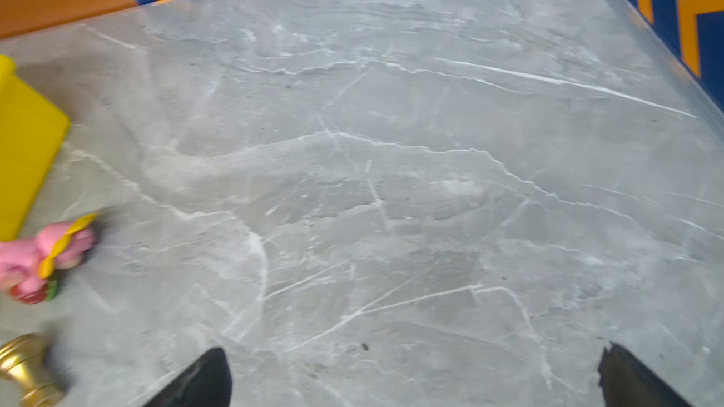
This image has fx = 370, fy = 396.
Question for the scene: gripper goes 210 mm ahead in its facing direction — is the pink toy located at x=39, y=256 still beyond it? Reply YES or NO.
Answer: NO
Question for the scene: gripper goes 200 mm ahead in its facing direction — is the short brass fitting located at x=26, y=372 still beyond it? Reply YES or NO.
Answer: NO
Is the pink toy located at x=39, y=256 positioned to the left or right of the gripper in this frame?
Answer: left
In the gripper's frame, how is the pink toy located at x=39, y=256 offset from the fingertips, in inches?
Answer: left 10.5, down 3.8, forward 5.8
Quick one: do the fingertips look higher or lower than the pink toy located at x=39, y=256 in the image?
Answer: lower
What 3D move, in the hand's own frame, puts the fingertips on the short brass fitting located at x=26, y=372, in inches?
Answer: left 9.9, down 5.6, forward 3.8
